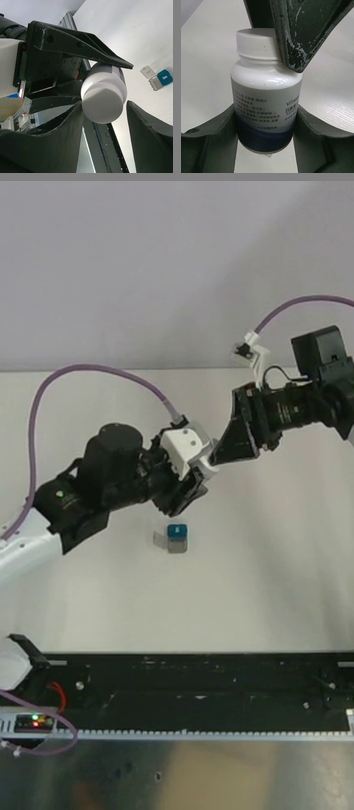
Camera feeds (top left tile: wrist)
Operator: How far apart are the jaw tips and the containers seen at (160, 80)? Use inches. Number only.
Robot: 11.1
